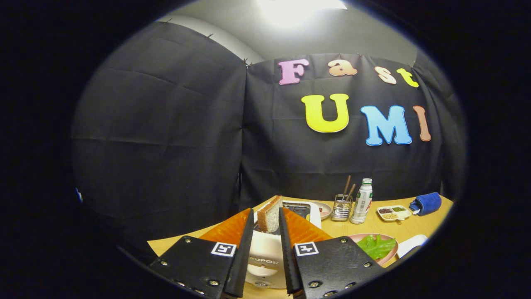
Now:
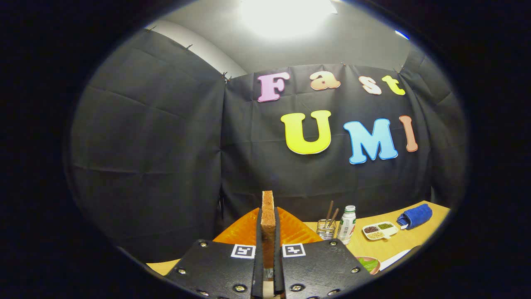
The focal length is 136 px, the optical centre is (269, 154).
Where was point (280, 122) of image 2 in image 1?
[300, 103]
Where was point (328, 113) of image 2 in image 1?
[346, 96]
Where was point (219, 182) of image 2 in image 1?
[239, 159]
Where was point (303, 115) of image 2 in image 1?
[322, 97]
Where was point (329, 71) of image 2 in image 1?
[346, 59]
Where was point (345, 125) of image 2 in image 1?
[362, 109]
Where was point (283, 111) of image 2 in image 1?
[304, 93]
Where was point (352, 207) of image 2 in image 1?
[369, 180]
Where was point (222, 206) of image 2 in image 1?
[240, 184]
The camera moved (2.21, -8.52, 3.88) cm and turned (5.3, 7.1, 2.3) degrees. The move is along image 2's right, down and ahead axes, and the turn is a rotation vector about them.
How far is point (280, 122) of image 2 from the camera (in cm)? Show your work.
Match in image 1: (300, 103)
Lens distortion: too large to triangulate
Depth ≈ 86.2 cm
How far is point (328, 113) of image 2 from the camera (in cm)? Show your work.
Match in image 1: (346, 96)
Lens distortion: too large to triangulate
Depth ≈ 77.3 cm
